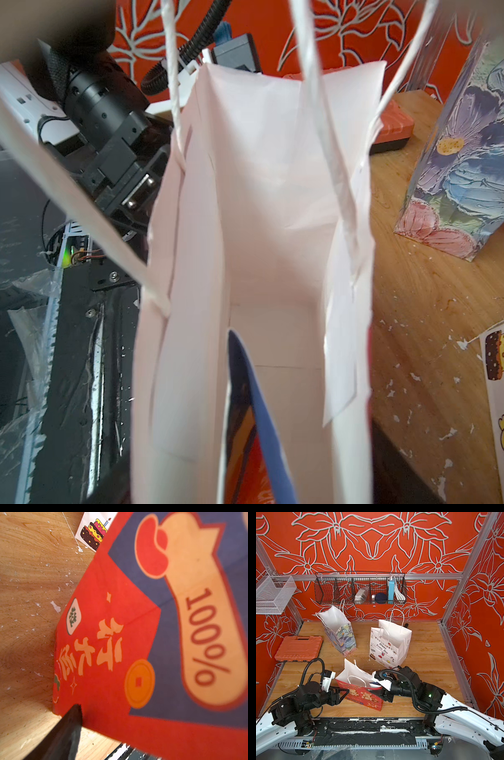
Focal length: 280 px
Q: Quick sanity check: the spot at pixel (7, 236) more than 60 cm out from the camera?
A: No.
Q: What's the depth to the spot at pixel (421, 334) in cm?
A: Approximately 33.9 cm.
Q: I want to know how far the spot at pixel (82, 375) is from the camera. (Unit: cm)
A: Approximately 32.1 cm.
